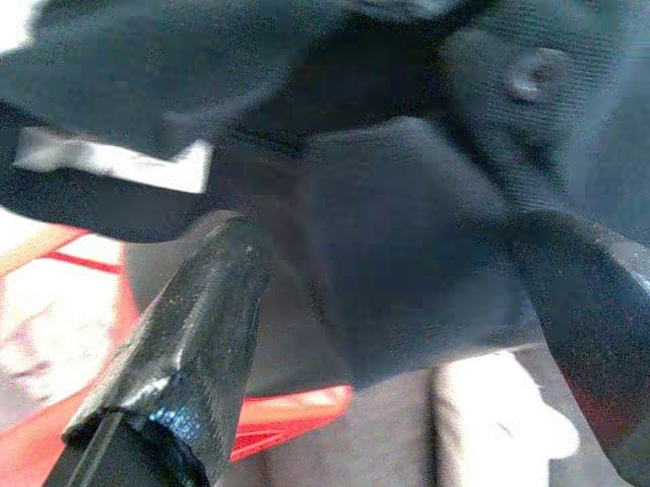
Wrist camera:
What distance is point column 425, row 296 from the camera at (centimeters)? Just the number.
11.2
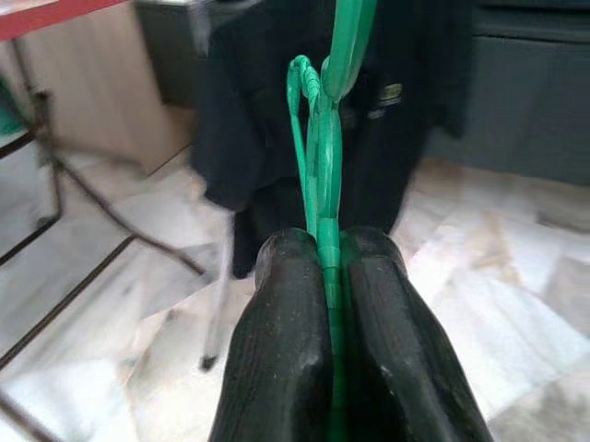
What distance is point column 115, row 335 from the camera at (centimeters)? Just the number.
89.9
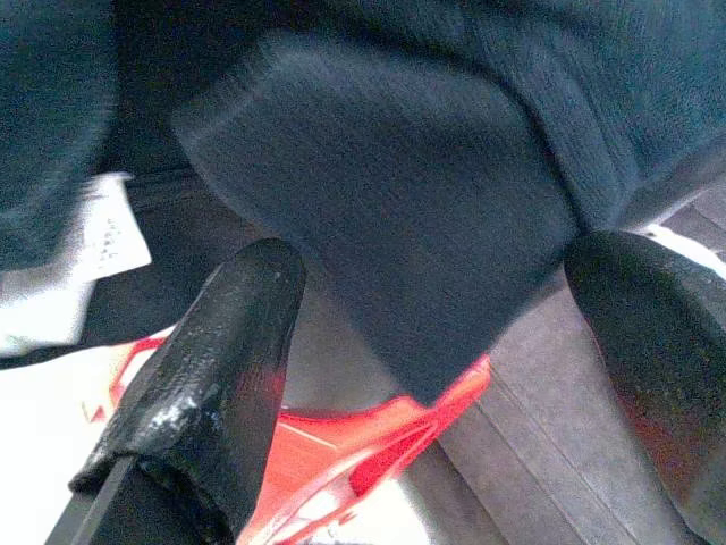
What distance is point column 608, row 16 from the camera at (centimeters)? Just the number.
8.2
